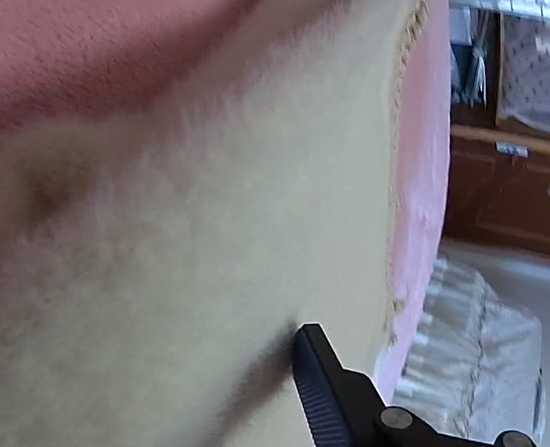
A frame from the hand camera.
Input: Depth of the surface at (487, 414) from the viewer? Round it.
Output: Looks like 148cm.
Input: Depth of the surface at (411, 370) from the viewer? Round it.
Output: Looks like 149cm.
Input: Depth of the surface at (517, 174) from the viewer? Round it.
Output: Looks like 251cm.
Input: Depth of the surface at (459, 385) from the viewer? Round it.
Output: Looks like 153cm.
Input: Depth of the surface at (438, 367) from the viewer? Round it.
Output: Looks like 155cm.
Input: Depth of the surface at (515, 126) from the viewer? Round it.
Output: Looks like 200cm.
